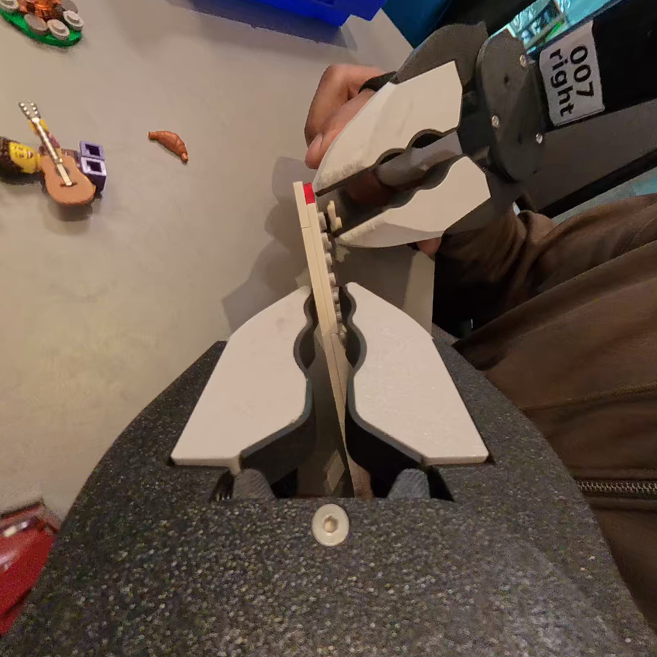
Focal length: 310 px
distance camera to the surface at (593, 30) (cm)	13.2
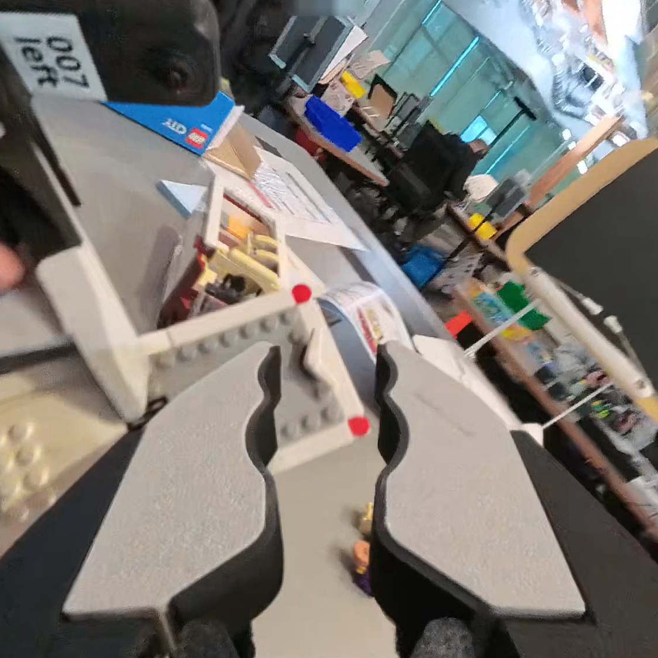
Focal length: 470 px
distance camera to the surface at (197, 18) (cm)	19.7
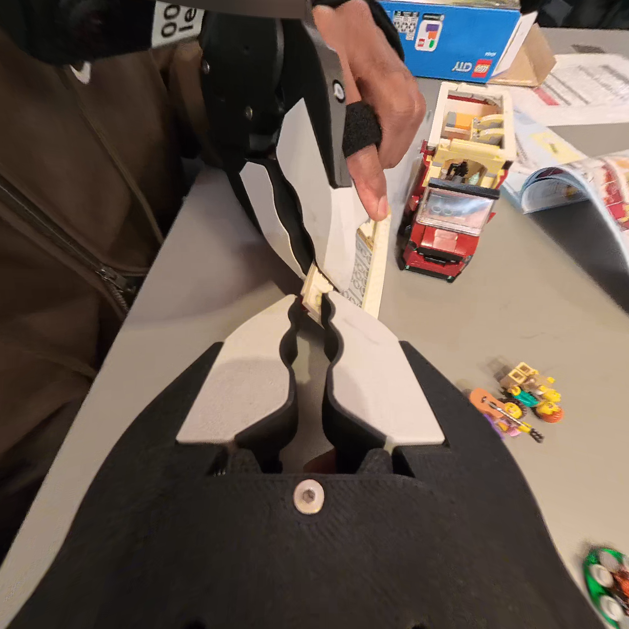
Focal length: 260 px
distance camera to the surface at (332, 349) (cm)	10.5
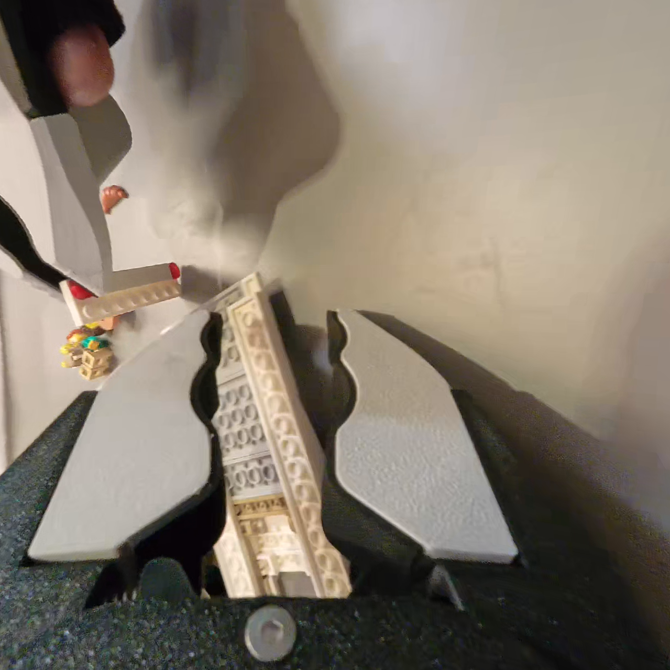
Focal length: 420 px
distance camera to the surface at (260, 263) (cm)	16.8
